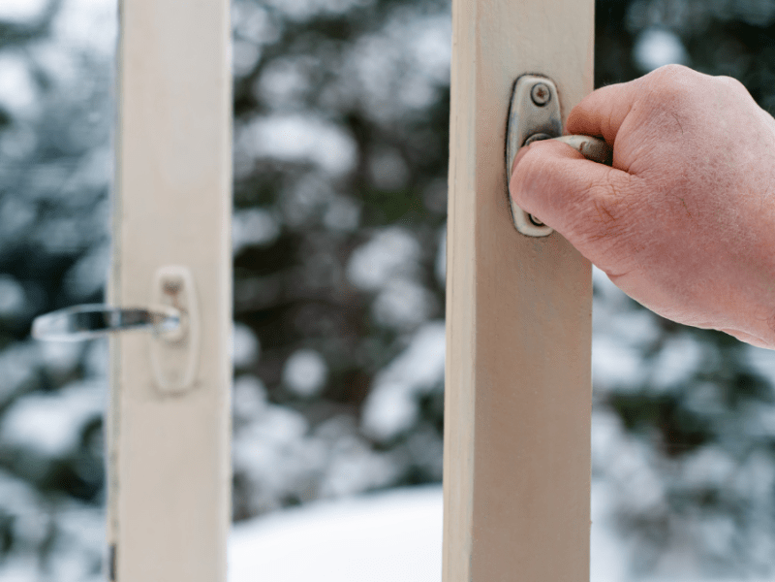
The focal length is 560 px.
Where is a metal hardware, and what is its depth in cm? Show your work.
Position in the image: (154, 318)
Edge pixels: (36, 318), (199, 332)
Size in the image = sqrt((199 - 36)^2 + (332 - 318)^2) = 164 px
Actual size ≈ 10.1 cm
Distance = focal length * actual size / size in the image = 560 * 10.1 / 164 = 34.5 cm
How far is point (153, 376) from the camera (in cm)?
35.1
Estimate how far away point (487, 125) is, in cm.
26.1
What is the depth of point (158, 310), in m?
0.341
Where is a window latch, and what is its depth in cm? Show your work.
Position in the image: (537, 127)
Edge pixels: (539, 236), (541, 77)
Size in the image = sqrt((541 - 539)^2 + (236 - 77)^2) = 159 px
Actual size ≈ 7.4 cm
Distance = focal length * actual size / size in the image = 560 * 7.4 / 159 = 26.1 cm
